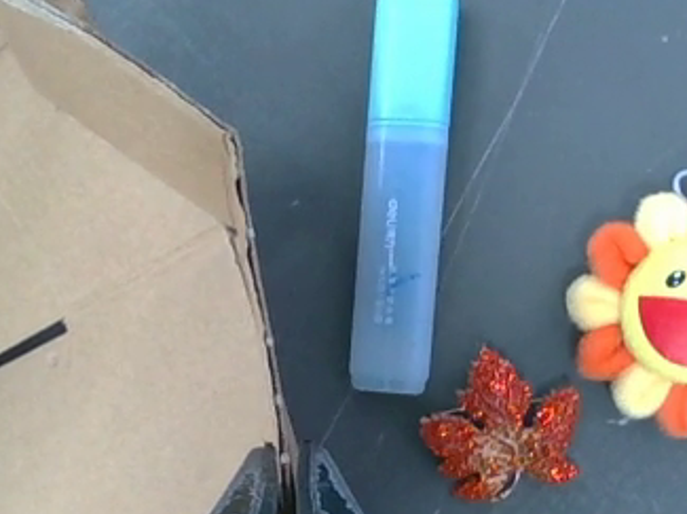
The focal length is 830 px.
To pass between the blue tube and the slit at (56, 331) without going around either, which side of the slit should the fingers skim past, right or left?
right
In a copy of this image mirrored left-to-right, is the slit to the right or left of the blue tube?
right
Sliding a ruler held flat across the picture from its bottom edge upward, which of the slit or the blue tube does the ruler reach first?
the slit
